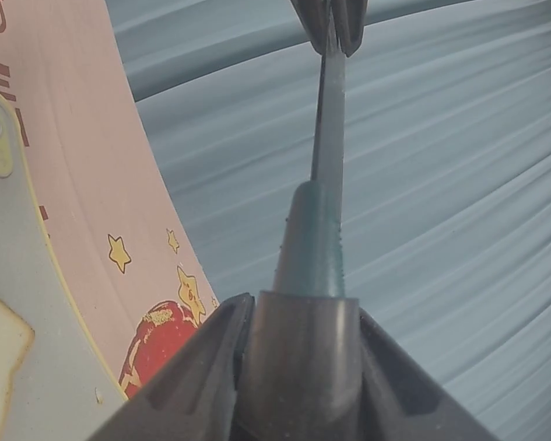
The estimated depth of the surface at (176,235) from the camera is 46.8 centimetres.
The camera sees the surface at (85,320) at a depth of 19.8 centimetres.
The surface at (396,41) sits 95.2 centimetres from the camera.
